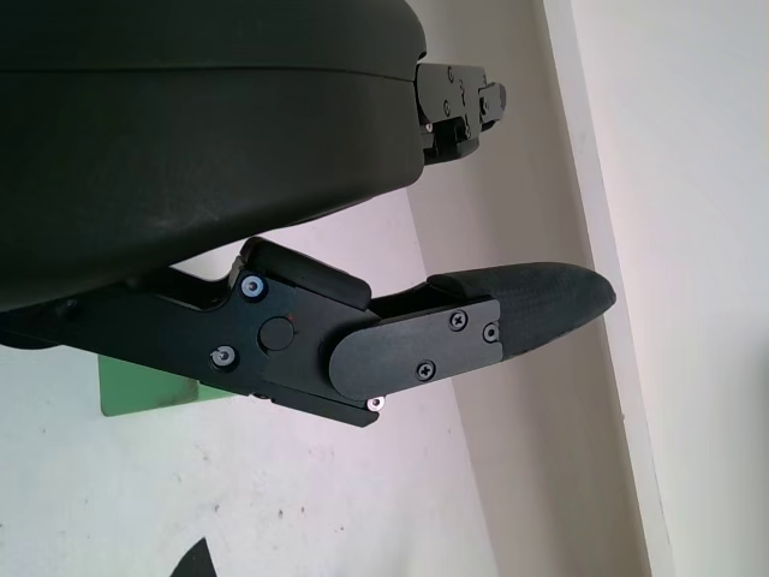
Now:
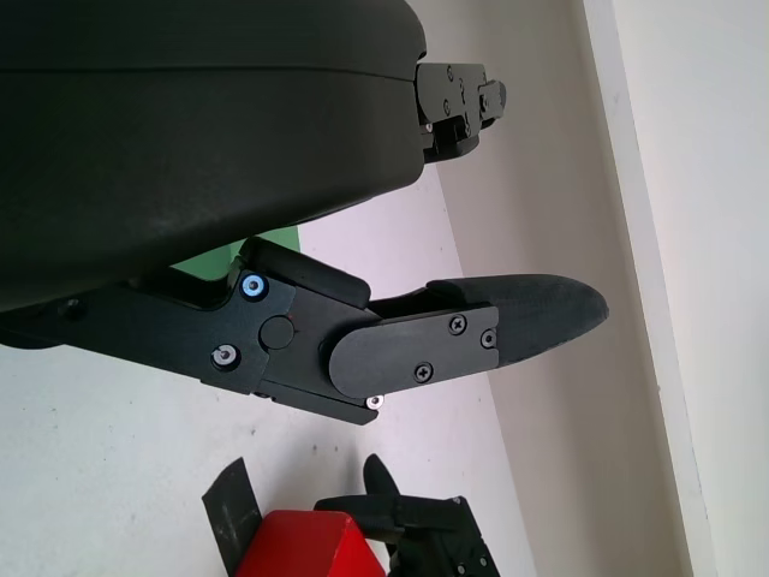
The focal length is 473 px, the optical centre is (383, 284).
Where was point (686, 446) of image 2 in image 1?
[649, 472]
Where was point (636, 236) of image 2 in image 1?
[601, 269]
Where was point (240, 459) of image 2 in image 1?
[203, 540]
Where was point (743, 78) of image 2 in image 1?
[699, 122]
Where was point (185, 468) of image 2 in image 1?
[143, 561]
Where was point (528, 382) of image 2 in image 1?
[497, 410]
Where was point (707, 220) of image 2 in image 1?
[667, 255]
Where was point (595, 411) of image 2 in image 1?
[562, 438]
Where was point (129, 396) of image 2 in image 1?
[83, 496]
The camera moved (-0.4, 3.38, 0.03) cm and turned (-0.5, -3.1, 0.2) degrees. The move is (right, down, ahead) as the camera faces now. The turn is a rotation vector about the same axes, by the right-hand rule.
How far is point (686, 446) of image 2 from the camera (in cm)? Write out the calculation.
In image 1: (649, 472)
Lens distortion: small
Without the rotation = (649, 472) rotated by (0.5, 3.1, -0.2) degrees = (683, 472)
Shift in y = 472 - 446 = 26 px
Pixels from centre = 472 - 284 = 188 px
Depth = (focal length · move down - pixels from centre · move ahead) / shift = (473 · 3.38 - 188 · 0.03) / 26 = (1598.74 - 5.64) / 26 = 1593.1 / 26 = 61.3 cm
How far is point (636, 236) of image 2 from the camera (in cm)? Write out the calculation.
In image 1: (601, 269)
Lens distortion: small
Without the rotation = (601, 269) rotated by (0.5, 3.1, -0.2) degrees = (633, 264)
Shift in y = 264 - 236 = 28 px
Pixels from centre = 264 - 284 = -20 px
Depth = (focal length · move down - pixels from centre · move ahead) / shift = (473 · 3.38 - (-20) · 0.03) / 28 = (1598.74 - (-0.6)) / 28 = 1599.34 / 28 = 57.1 cm
